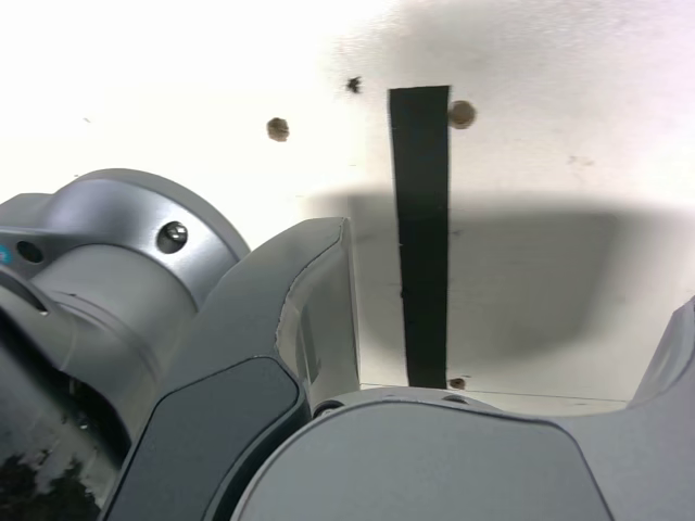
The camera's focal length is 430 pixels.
Checking: how far is the point at (539,54) from my camera right now?
I'd estimate 12.6cm.
Depth reading at the point at (534,212)?
Close to 15.5cm.
Is the point at (630,85) nearer the camera than the point at (576,332), or is it the reverse?
The point at (630,85), by the look of it.
Which of the point at (425,328) and the point at (283,253) is at the front, depth-wise?
The point at (283,253), by the look of it.
